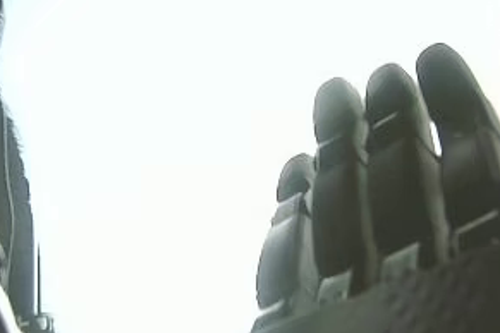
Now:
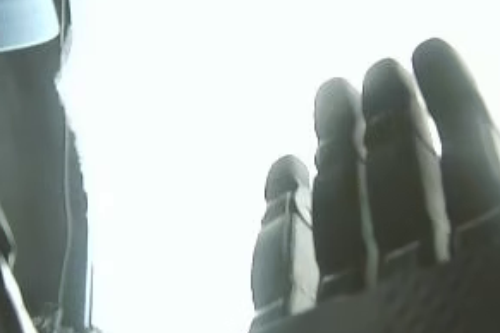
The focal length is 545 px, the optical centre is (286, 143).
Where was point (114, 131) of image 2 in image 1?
[52, 115]
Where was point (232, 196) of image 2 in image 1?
[172, 174]
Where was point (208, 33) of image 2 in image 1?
[140, 14]
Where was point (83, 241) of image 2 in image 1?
[27, 228]
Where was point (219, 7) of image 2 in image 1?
out of view
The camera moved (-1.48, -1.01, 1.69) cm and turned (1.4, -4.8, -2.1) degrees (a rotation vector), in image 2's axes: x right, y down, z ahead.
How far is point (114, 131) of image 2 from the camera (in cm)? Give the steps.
Same point in image 1: (52, 115)
Lens distortion: small
Corrected for the turn = (52, 115) rotated by (-1.4, 4.8, 2.1) degrees = (105, 122)
Parallax in x = 105 - 114 = -9 px, too small to triangulate
Estimated depth ≈ 53.5 cm
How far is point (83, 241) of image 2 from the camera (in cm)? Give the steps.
Same point in image 1: (27, 228)
Lens distortion: small
Corrected for the turn = (27, 228) rotated by (-1.4, 4.8, 2.1) degrees = (77, 230)
Parallax in y = 230 - 241 = -11 px
Pixels from centre = 230 - 143 = 87 px
Depth = (focal length * move down - pixels from centre * move ahead) / parallax = (545 * (-1.01) - 87 * 1.69) / (-11) = (-550.45 - 147.03) / (-11) = -697.48 / (-11) = 63.4 cm
